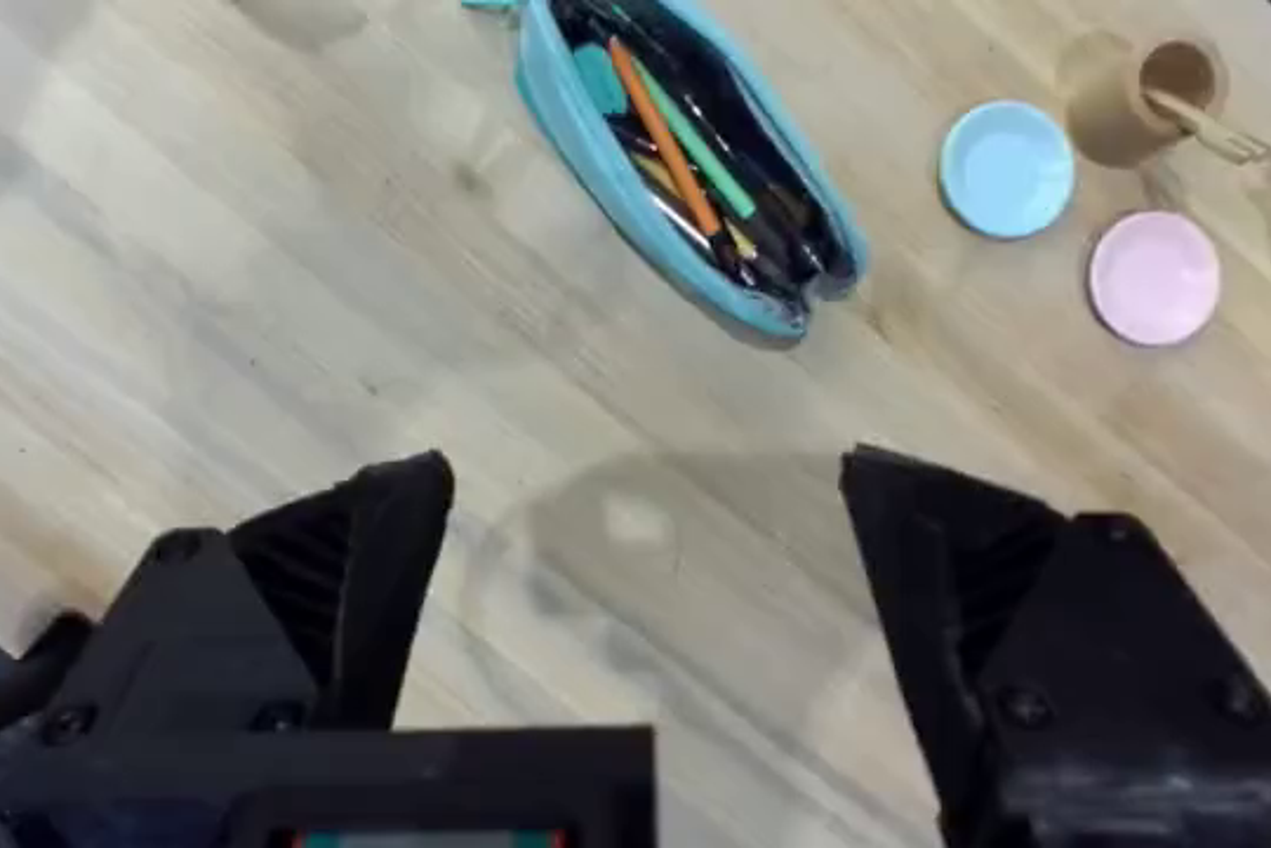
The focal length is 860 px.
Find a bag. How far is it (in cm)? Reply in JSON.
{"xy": [801, 222], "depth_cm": 46.2}
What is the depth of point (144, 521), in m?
0.482
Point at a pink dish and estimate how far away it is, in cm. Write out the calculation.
Pixel: (1156, 267)
Edge pixels: (1155, 213), (1155, 345)
Apparent size = 345 - 213 = 132 px
Actual size ≈ 7.8 cm
Depth = focal length · actual size / apparent size = 860 · 7.8 / 132 = 50.8 cm
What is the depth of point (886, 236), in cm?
51.0
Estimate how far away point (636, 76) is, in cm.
45.6
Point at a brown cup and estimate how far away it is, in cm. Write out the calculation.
Pixel: (1119, 130)
Edge pixels: (1120, 54), (1172, 144)
Apparent size = √((1172 - 1120)² + (144 - 54)²) = 104 px
Actual size ≈ 5.7 cm
Depth = focal length · actual size / apparent size = 860 · 5.7 / 104 = 47.1 cm
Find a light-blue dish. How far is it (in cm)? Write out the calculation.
Pixel: (1003, 156)
Edge pixels: (1007, 102), (1007, 239)
Apparent size = 239 - 102 = 137 px
Actual size ≈ 8.0 cm
Depth = focal length · actual size / apparent size = 860 · 8.0 / 137 = 50.2 cm
